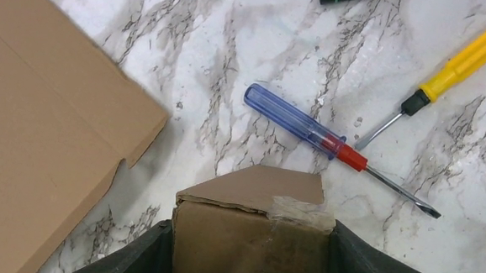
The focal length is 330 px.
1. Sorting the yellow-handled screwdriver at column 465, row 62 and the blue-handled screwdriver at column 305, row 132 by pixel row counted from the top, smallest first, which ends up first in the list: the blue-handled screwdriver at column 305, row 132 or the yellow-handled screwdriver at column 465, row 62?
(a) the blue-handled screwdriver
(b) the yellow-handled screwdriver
b
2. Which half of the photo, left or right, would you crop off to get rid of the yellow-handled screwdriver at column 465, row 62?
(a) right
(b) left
a
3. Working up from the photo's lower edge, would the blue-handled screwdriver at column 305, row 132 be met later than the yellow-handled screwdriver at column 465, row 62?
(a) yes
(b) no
b
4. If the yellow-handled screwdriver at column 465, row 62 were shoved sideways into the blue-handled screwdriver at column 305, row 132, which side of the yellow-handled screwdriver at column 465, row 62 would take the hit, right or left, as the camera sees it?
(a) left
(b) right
a
